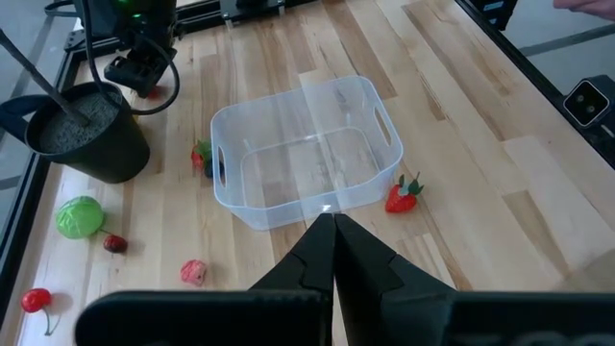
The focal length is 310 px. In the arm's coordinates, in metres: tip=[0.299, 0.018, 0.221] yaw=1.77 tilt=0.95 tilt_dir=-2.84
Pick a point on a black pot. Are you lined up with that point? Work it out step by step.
Black pot: at (111, 158)
Where the gripper would land if lowered straight down: (356, 328)
Offset right in the picture ≈ -0.285 m
Offset up in the picture ≈ 0.189 m
Picture right, in the arm's axes = (cos(yaw), sin(yaw)) = (cos(1.77), sin(1.77)) = (-0.198, 0.980)
Picture up, in the arm's axes = (-sin(yaw), cos(yaw)) = (-0.980, -0.198)
Move = offset right × picture right + offset up × picture up = -0.285 × (-0.198, 0.980) + 0.189 × (-0.980, -0.198) = (-0.129, -0.317) m
New position = tip + move = (0.299, 0.018) + (-0.129, -0.317) = (0.170, -0.299) m
Distance to move = √((-0.129)² + (-0.317)²) = 0.342 m
Lined up (within 0.02 m)? 0.342 ≥ 0.02, so no
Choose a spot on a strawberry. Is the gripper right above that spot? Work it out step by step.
Strawberry: at (405, 192)
Where the gripper would land if lowered straight down: (356, 328)
Offset right in the picture ≈ 0.065 m
Offset up in the picture ≈ 0.137 m
Picture right, in the arm's axes = (cos(yaw), sin(yaw)) = (cos(1.77), sin(1.77)) = (-0.198, 0.980)
Picture up, in the arm's axes = (-sin(yaw), cos(yaw)) = (-0.980, -0.198)
Move = offset right × picture right + offset up × picture up = 0.065 × (-0.198, 0.980) + 0.137 × (-0.980, -0.198) = (-0.147, 0.037) m
New position = tip + move = (0.299, 0.018) + (-0.147, 0.037) = (0.152, 0.055) m
Distance to move = √((-0.147)² + 0.037²) = 0.152 m
Lined up (within 0.02 m)? 0.152 ≥ 0.02, so no
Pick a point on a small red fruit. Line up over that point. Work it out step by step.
Small red fruit: at (116, 244)
Where the gripper would land if lowered straight down: (356, 328)
Offset right in the picture ≈ -0.272 m
Offset up in the picture ≈ 0.092 m
Picture right, in the arm's axes = (cos(yaw), sin(yaw)) = (cos(1.77), sin(1.77)) = (-0.198, 0.980)
Picture up, in the arm's axes = (-sin(yaw), cos(yaw)) = (-0.980, -0.198)
Move = offset right × picture right + offset up × picture up = -0.272 × (-0.198, 0.980) + 0.092 × (-0.980, -0.198) = (-0.036, -0.285) m
New position = tip + move = (0.299, 0.018) + (-0.036, -0.285) = (0.263, -0.267) m
Distance to move = √((-0.036)² + (-0.285)²) = 0.287 m
Lined up already (within 0.02 m)? 0.287 ≥ 0.02, so no
